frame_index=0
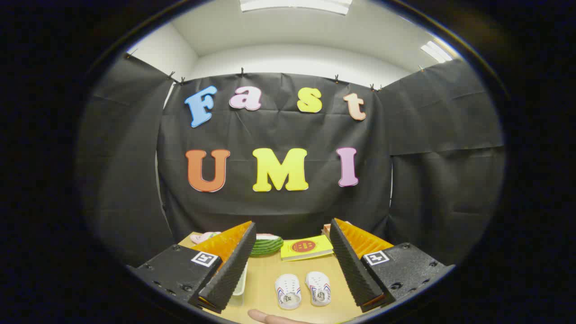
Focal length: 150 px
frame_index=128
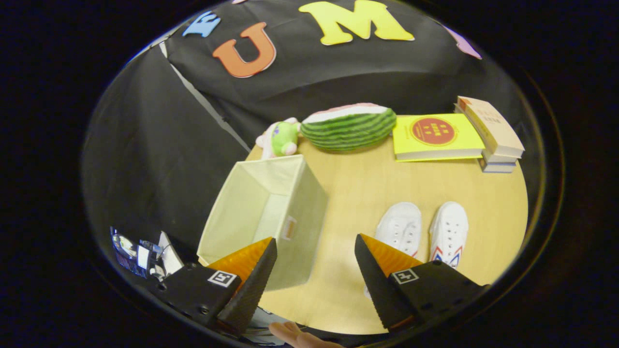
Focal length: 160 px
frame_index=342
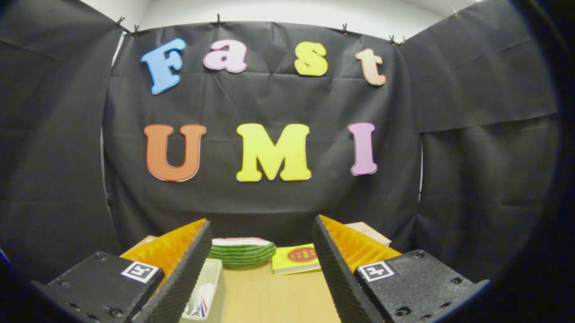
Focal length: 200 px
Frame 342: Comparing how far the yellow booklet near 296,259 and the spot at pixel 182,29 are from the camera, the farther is the spot at pixel 182,29.
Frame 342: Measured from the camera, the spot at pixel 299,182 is 97.2 cm away.
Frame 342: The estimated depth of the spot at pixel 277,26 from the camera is 93.9 cm.
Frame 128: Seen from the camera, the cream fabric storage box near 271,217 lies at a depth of 40.1 cm.
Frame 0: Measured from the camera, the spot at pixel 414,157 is 77.7 cm away.
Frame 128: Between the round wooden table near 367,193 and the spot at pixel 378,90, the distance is 47.1 cm.
